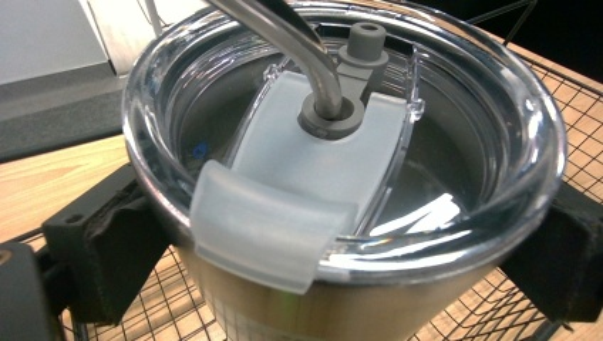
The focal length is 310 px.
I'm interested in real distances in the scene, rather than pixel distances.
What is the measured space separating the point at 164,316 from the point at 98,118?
125.7 centimetres

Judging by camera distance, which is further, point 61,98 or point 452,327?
point 61,98

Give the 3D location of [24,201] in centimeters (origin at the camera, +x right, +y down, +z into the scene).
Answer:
(-22.1, 2.4, 24.4)

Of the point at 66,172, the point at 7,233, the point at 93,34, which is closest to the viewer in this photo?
the point at 7,233

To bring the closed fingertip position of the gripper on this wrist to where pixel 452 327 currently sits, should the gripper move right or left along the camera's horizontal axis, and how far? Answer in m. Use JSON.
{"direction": "right", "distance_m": 0.085}

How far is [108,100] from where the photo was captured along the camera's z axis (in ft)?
4.158

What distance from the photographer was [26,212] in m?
0.238

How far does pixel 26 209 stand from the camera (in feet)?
0.785

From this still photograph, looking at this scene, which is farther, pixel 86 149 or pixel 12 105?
pixel 12 105

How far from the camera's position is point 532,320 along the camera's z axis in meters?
0.189

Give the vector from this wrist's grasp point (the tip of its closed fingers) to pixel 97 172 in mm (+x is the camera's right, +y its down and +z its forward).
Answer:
(-186, 0, 153)

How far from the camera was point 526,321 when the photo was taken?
0.188m

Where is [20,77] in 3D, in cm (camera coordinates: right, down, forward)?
(-114.1, -38.0, 124.5)

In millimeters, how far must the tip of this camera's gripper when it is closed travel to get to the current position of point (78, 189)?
240

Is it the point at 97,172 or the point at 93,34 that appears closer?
the point at 97,172

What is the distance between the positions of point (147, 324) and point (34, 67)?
1.546m

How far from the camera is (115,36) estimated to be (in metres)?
1.583

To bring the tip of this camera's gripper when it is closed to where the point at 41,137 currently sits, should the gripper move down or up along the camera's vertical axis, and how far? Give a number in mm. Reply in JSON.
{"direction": "up", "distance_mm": 125}

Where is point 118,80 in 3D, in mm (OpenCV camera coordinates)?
(-813, -403, 1363)

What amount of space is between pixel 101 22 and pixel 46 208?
1.872 m

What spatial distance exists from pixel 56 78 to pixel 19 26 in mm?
218

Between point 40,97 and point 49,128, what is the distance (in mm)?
229

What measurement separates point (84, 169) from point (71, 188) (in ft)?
0.065

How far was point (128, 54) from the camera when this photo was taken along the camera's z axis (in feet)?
4.876

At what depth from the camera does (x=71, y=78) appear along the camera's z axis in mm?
1339

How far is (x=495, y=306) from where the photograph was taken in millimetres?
199

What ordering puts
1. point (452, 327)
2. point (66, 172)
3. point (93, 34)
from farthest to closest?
point (93, 34) > point (66, 172) > point (452, 327)
